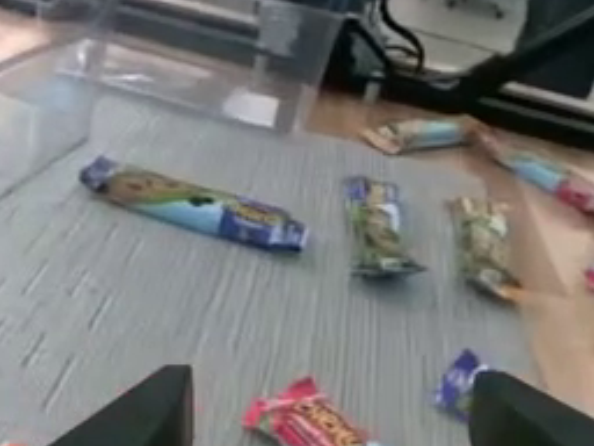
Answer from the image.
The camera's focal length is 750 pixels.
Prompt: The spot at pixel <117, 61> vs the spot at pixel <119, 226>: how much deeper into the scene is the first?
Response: Approx. 20.8 cm

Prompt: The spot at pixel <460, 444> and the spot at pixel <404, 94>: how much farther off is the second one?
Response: Approx. 44.1 cm

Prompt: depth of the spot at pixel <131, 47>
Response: Approx. 67.4 cm

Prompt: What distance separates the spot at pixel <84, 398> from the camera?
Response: Approx. 29.9 cm

